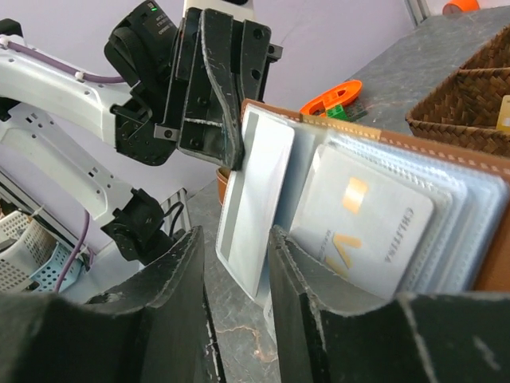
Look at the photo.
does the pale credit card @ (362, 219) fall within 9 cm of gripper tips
Yes.
